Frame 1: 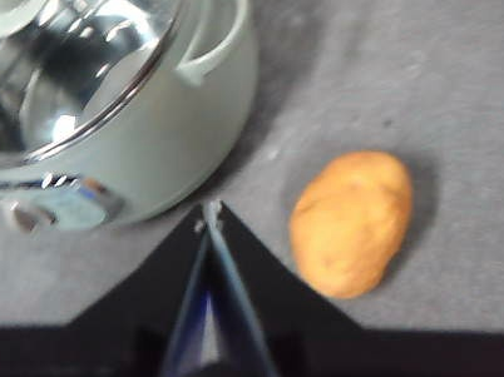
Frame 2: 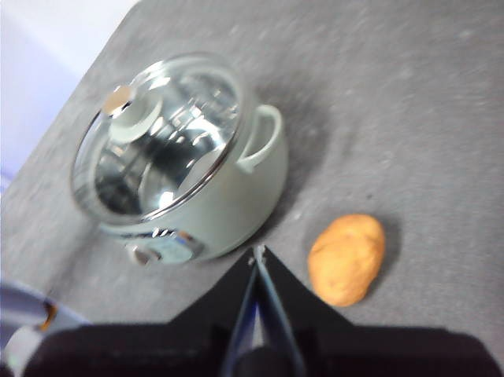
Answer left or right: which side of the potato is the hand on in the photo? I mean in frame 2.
left
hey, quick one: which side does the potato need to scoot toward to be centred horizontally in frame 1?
left
